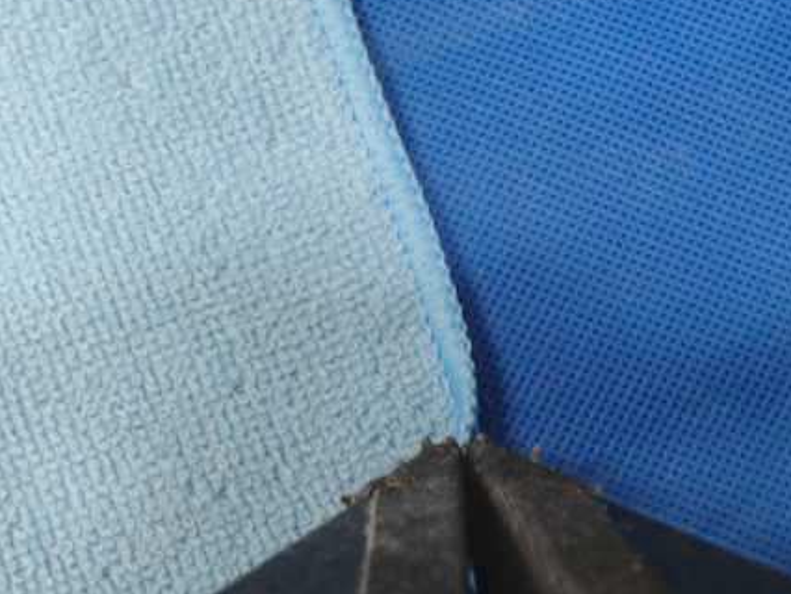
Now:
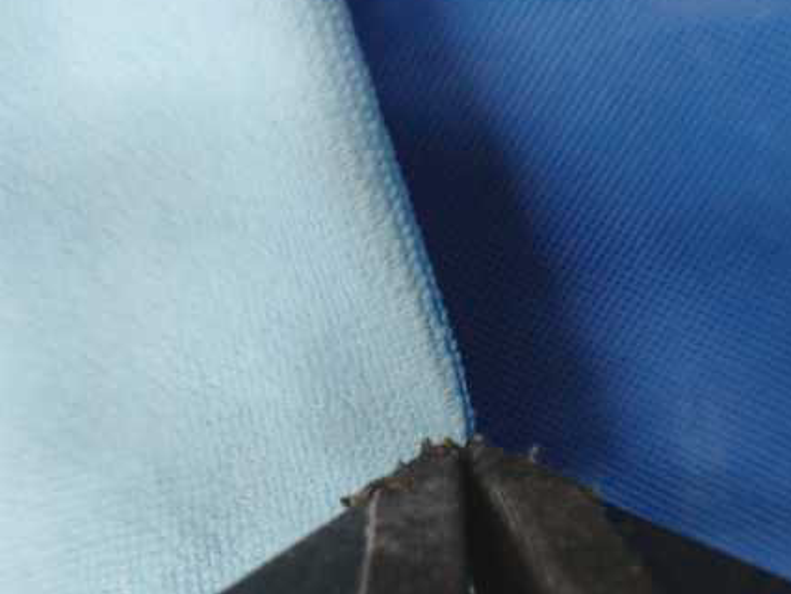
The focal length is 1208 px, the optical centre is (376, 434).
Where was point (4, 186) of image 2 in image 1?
out of view
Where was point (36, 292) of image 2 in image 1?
out of view
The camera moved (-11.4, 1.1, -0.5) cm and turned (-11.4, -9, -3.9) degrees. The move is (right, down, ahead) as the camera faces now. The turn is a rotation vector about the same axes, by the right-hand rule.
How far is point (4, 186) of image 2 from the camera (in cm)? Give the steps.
Match in image 1: out of view, so can't triangulate
Depth ≈ 16.6 cm
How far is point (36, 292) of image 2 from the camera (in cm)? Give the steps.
Match in image 1: out of view, so can't triangulate
Depth ≈ 16.6 cm
